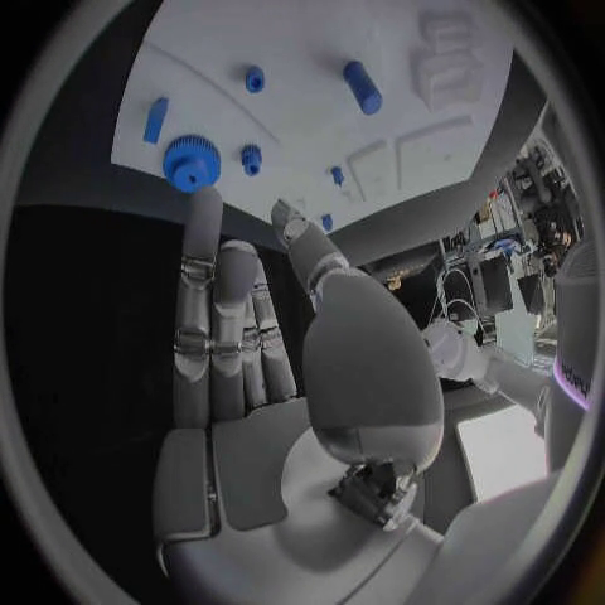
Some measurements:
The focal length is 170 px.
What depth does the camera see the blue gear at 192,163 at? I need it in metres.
0.117 m
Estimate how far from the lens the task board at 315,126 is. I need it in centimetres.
12.7 cm
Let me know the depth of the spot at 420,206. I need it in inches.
12.2 in
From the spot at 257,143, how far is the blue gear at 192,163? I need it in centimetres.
6.3 cm
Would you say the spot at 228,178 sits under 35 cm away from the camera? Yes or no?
Yes
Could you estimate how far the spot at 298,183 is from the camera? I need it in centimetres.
20.3 cm
